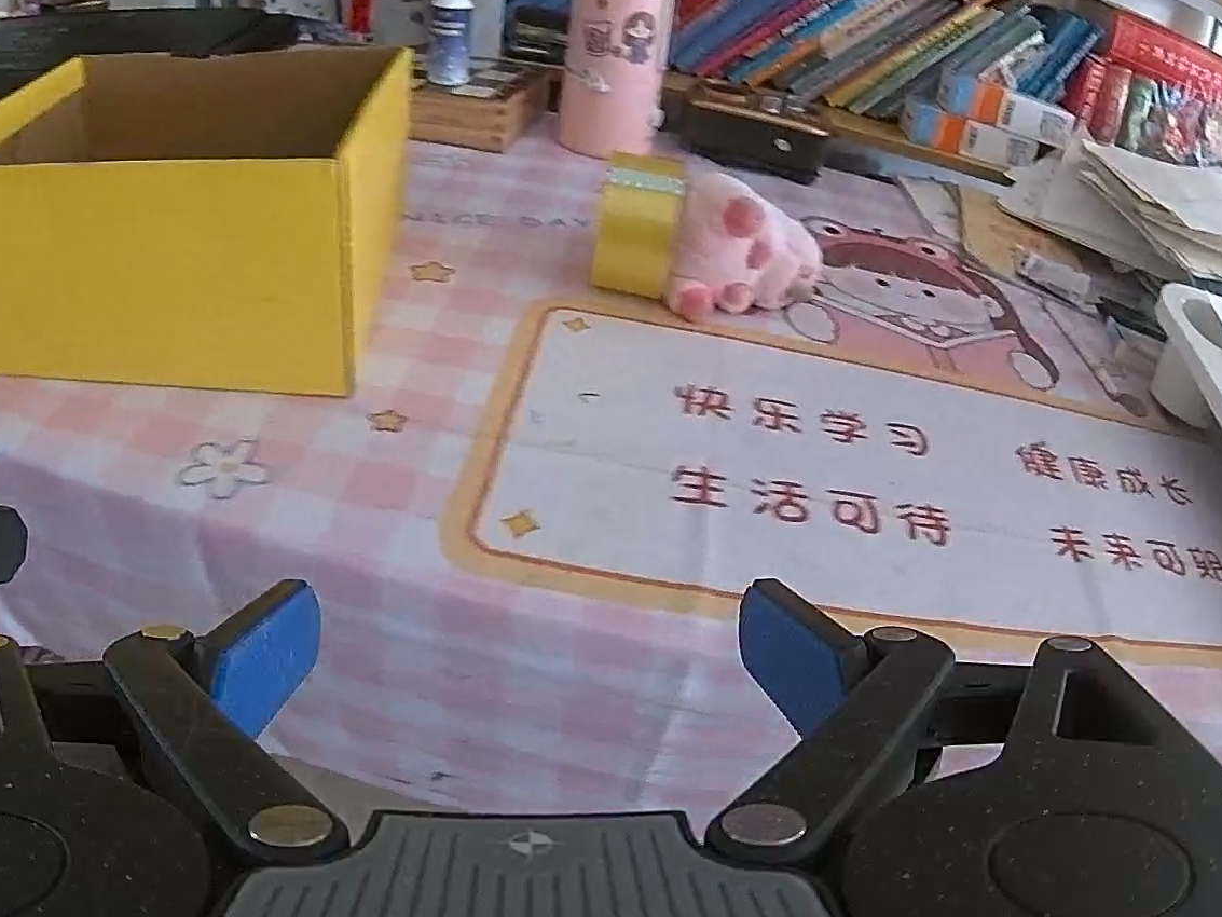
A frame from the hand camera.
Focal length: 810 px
Determine which object is narrower in real life: the pink cylinder holder at pixel (617, 56) or the yellow tape roll. -> the yellow tape roll
To bring the yellow tape roll to the open yellow cardboard box at pixel (146, 256), should the robot move it toward the left or the right side of the image? -> left
in this photo, which way does the pink cylinder holder at pixel (617, 56) have to slide to end up at the open yellow cardboard box at pixel (146, 256): right or left? -> left
which direction does the pink plush paw need to be dragged to reach the open yellow cardboard box at pixel (146, 256), right or left? -> left
Moving the pink cylinder holder at pixel (617, 56) toward the open yellow cardboard box at pixel (146, 256): up or down, as seen in the picture? -> down
With respect to the black case at pixel (755, 132), where is the pink plush paw in depth from the camera: closer or farther? -> closer
Tell me the move, in the camera's own directions (left/right, up/down, forward/back), that brings the yellow tape roll at pixel (639, 223) to where the black case at pixel (755, 132) is. -> 14 cm to the right, 14 cm up, 24 cm forward
